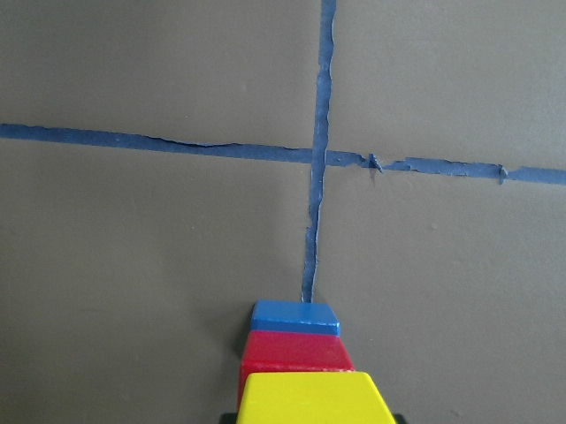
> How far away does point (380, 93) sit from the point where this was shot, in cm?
About 28.0 centimetres.
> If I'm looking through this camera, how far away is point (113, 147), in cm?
Close to 27.5 centimetres.
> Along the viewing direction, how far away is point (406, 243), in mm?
It's roughly 280 millimetres from the lens.
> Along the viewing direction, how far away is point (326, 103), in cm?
Point (326, 103) sits about 27.9 centimetres away.
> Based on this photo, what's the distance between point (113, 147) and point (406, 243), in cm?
Close to 20.7 centimetres.
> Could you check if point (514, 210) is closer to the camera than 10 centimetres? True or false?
False
